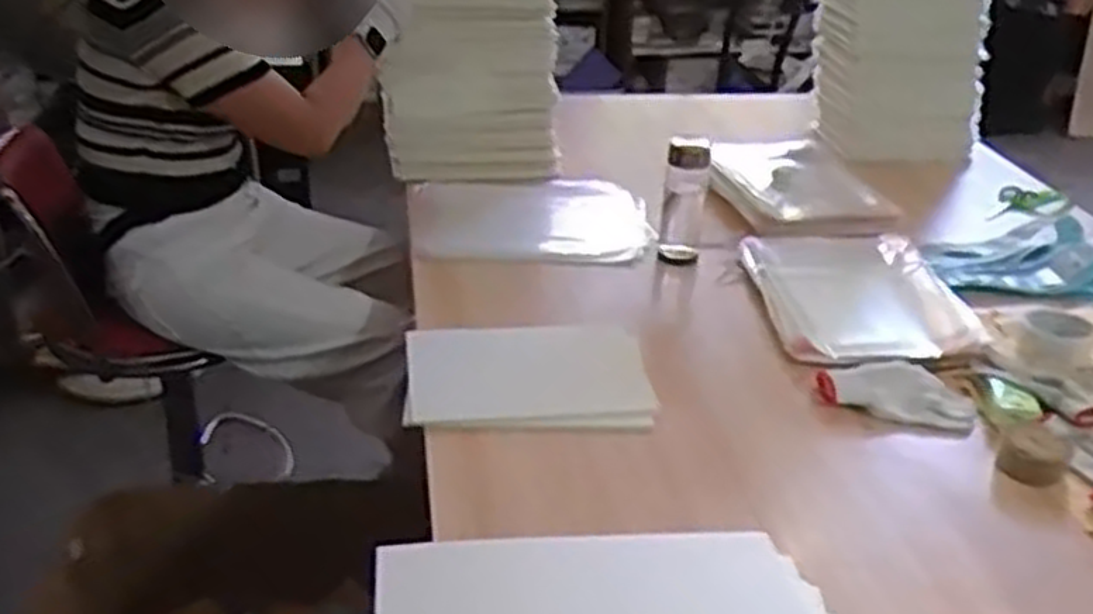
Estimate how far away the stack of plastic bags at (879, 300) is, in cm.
140.4
